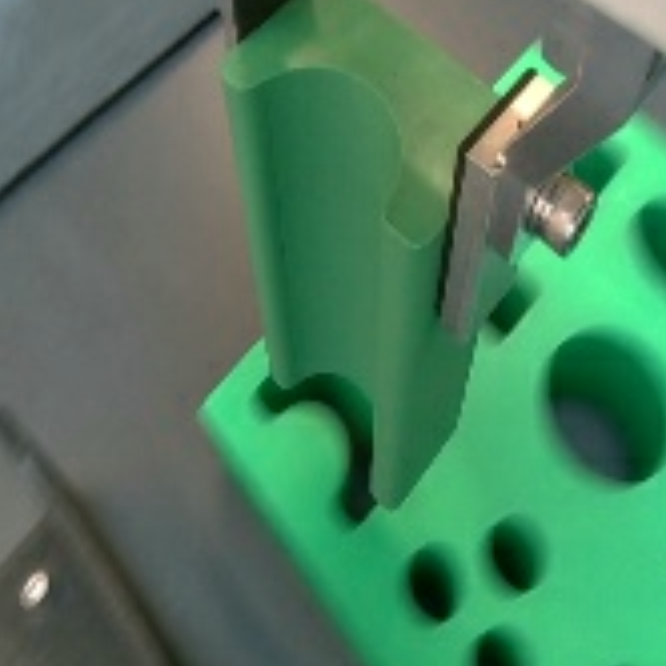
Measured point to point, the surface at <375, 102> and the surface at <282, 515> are 14.4 centimetres apart.
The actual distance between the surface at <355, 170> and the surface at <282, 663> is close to 18.3 centimetres.
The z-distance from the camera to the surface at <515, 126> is 10.8 centimetres.
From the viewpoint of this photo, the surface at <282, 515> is 24.2 centimetres away.
